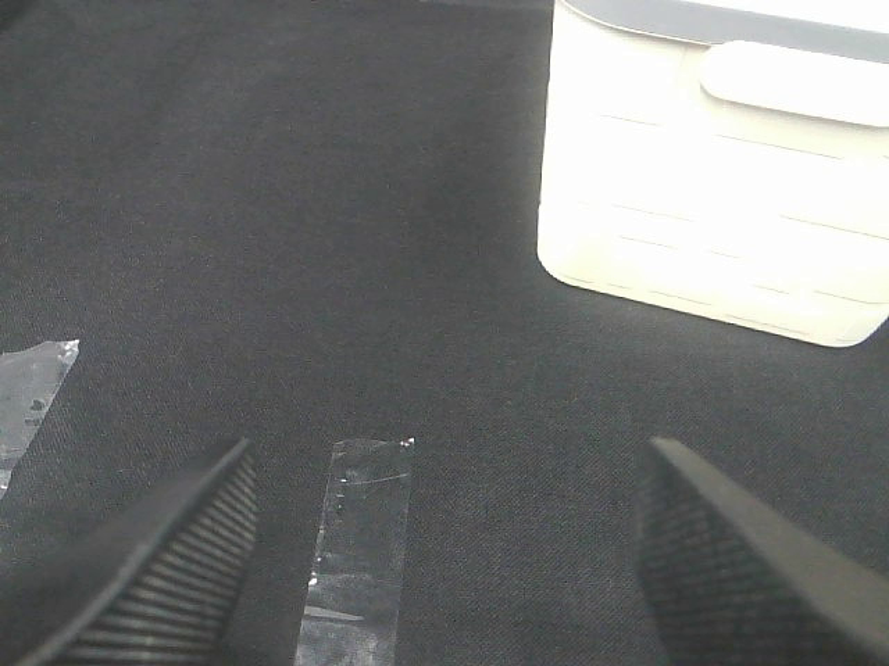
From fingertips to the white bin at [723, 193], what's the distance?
Estimated at 285mm.
